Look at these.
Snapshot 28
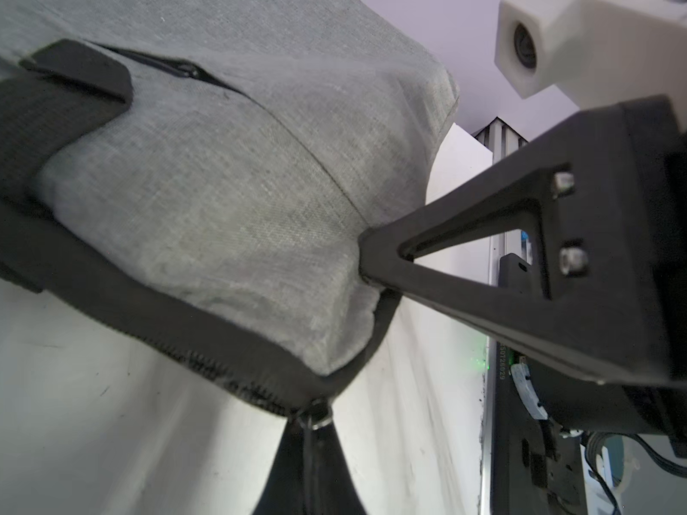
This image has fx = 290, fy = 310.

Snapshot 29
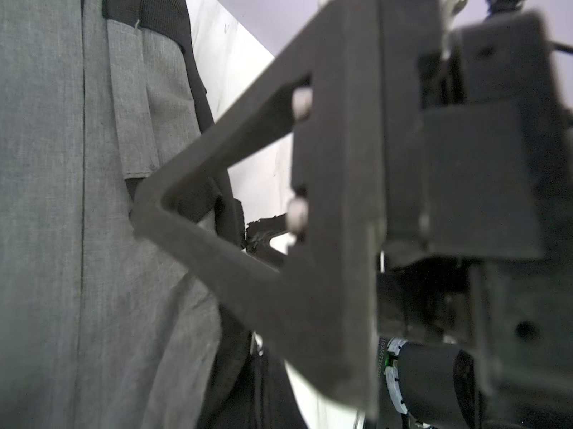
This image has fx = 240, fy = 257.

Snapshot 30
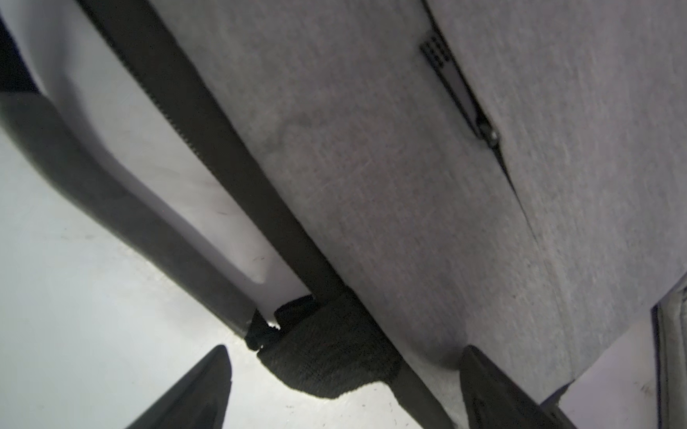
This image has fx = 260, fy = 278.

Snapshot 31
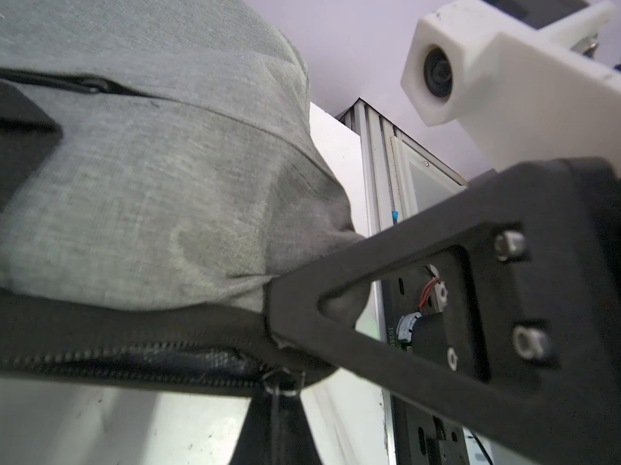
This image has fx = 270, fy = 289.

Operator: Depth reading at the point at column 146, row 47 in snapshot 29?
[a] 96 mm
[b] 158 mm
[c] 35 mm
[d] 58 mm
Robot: [b]
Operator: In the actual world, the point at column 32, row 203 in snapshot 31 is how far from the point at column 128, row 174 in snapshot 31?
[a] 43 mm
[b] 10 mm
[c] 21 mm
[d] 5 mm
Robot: [c]
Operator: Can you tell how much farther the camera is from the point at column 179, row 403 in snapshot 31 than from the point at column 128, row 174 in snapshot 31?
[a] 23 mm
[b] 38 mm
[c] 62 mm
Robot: [c]
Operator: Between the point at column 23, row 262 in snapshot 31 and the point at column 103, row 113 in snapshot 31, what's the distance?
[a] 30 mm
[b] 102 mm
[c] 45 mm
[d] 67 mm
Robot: [c]
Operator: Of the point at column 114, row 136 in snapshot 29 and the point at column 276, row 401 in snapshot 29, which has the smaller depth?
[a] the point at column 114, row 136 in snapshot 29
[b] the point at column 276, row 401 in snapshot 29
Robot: [b]
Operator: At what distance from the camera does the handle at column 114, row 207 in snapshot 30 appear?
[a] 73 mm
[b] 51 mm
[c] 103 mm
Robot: [c]
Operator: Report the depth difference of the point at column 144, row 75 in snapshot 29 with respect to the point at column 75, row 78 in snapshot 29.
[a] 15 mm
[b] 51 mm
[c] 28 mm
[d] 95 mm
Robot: [c]
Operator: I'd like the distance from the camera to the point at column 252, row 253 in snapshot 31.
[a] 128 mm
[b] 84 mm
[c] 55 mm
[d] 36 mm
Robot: [b]
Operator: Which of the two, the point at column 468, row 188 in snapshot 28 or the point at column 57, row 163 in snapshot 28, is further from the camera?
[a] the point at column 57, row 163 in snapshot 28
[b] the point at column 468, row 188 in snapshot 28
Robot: [b]
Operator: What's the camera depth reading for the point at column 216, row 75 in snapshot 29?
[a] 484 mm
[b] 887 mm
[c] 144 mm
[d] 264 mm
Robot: [d]
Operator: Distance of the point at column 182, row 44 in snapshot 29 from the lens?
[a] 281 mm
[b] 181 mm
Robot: [b]
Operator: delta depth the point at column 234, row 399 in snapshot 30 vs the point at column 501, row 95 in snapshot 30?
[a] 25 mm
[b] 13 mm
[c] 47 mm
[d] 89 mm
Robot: [c]
